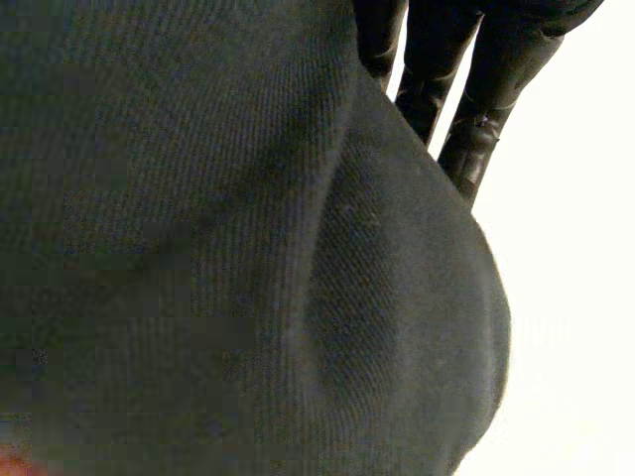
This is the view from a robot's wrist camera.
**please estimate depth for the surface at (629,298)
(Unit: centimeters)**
I'd estimate 41.9 centimeters.

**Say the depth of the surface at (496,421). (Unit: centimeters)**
The camera is 42.2 centimeters from the surface at (496,421).

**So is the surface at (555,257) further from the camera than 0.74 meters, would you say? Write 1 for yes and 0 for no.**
0

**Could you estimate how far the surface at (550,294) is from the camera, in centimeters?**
Maybe 44.6 centimeters.

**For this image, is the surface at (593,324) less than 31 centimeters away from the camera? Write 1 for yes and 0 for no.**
0

